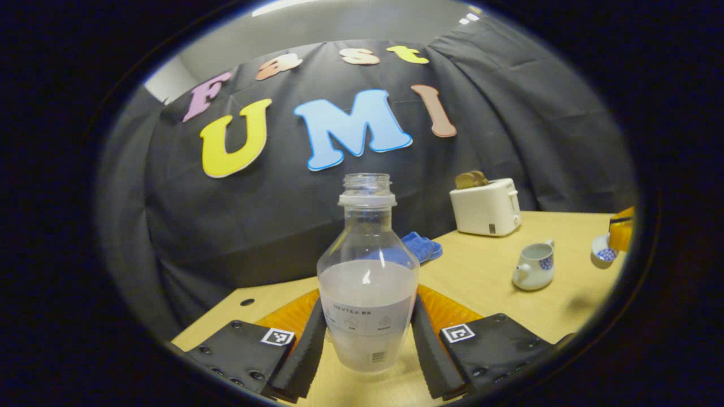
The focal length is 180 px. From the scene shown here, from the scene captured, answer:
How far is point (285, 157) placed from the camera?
561 mm

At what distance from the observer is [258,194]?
548mm

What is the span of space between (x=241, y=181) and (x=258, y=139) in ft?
0.616

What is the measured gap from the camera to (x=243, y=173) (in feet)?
1.777

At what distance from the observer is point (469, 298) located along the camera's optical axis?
9.43 inches

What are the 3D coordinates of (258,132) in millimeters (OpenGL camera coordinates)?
(-396, 319, -550)

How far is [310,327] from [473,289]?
1.031 ft

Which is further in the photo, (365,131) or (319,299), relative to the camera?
(365,131)

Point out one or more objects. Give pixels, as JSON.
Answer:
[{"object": "white teapot", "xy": [534, 265]}, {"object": "teapot lid", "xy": [604, 252]}, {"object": "clear uncapped water bottle", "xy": [367, 271]}]

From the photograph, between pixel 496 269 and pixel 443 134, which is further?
pixel 443 134

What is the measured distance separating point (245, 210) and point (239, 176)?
0.479 feet

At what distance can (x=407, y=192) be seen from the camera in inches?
23.97

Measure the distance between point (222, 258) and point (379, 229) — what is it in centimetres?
73.4

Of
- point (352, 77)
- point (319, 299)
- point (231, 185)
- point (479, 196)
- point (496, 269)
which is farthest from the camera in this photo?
point (352, 77)

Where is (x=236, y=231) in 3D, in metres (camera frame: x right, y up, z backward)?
(-0.456, -0.103, -0.535)

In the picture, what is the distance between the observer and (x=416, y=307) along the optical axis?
101 mm

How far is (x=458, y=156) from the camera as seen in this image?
2.094 ft

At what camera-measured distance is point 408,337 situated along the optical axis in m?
0.166
